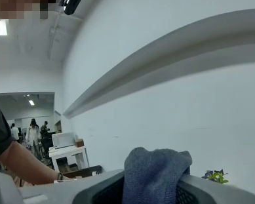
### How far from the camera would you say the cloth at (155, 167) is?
approx. 6.9 centimeters

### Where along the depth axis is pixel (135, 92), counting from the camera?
approx. 72.3 centimeters

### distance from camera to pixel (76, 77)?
approx. 137.9 centimeters

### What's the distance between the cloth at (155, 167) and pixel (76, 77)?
approx. 155.8 centimeters

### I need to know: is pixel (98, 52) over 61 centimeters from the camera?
yes

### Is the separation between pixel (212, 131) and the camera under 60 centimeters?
yes

